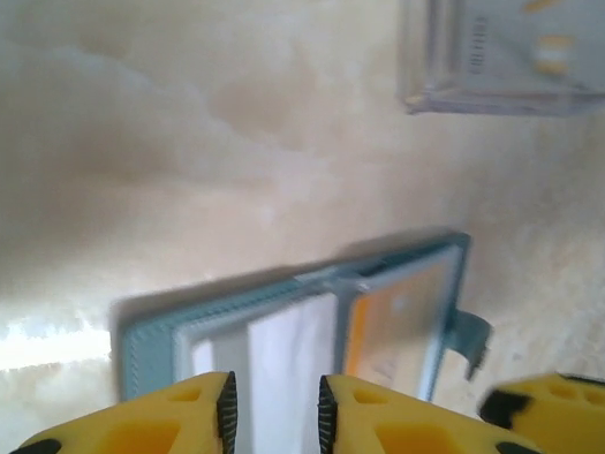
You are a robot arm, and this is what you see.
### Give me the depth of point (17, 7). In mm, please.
84 mm

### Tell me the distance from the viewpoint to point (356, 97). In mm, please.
147 mm

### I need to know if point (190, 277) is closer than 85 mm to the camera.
no

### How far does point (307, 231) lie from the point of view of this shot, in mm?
152 mm

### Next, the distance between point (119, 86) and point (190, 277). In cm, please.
5.5 cm

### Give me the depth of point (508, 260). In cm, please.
25.7 cm

